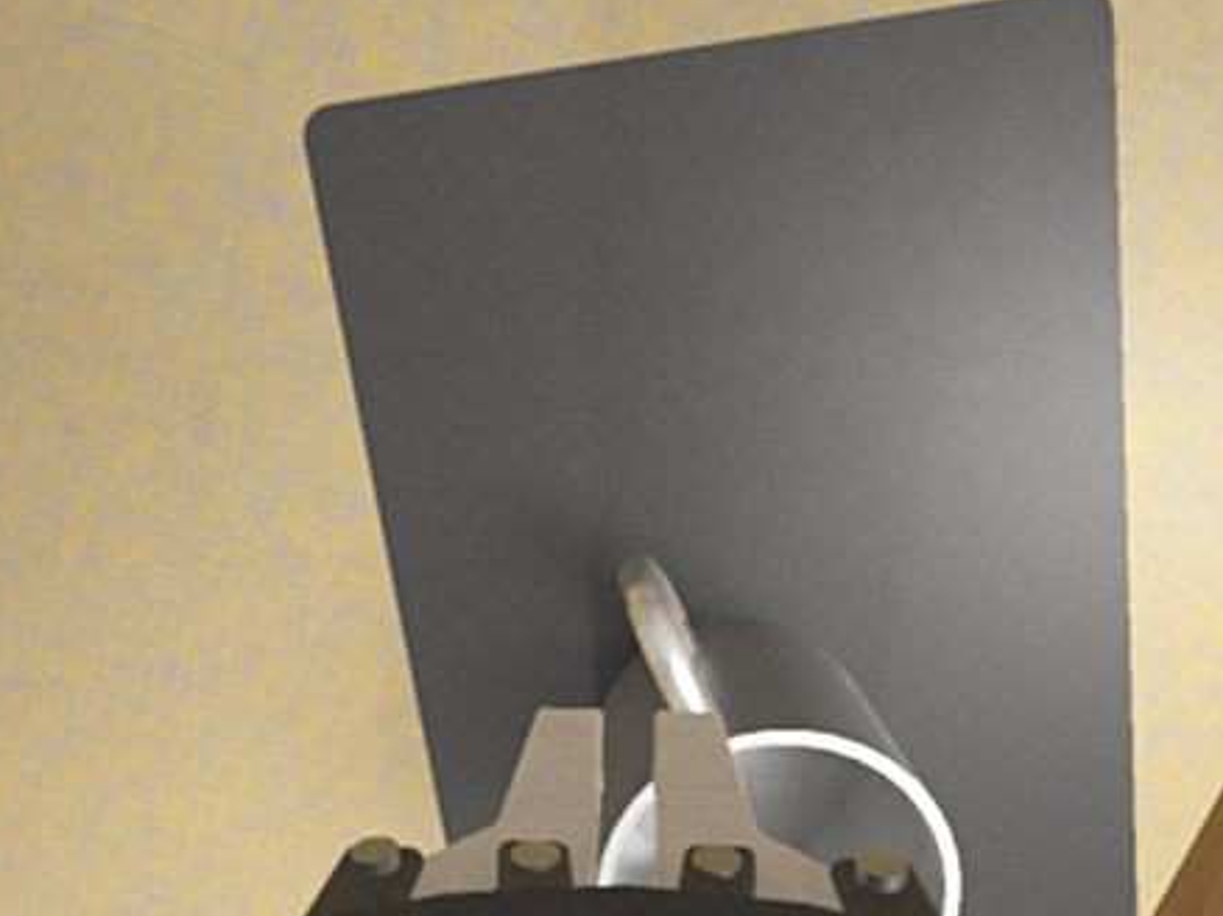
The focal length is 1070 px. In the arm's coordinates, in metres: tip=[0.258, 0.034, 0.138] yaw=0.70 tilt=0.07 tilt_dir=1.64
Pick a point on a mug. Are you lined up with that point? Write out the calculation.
Mug: at (760, 707)
Going straight down, the gripper lands at: (607, 492)
Offset right in the image ≈ 0.034 m
Offset up in the image ≈ -0.038 m
Image right, in the arm's axes = (cos(yaw), sin(yaw)) = (cos(0.70), sin(0.70)) = (0.765, 0.644)
Image up, in the arm's axes = (-sin(yaw), cos(yaw)) = (-0.644, 0.765)
Move = offset right * image right + offset up * image up = 0.034 * (0.765, 0.644) + (-0.038) * (-0.644, 0.765) = (0.050, -0.007) m
Goal = tip + move = (0.258, 0.034) + (0.050, -0.007) = (0.308, 0.027) m
Distance to move = sqrt(0.050^2 + (-0.007)^2) = 0.050 m
Lined up (within 0.02 m)? 0.050 >= 0.02, so no
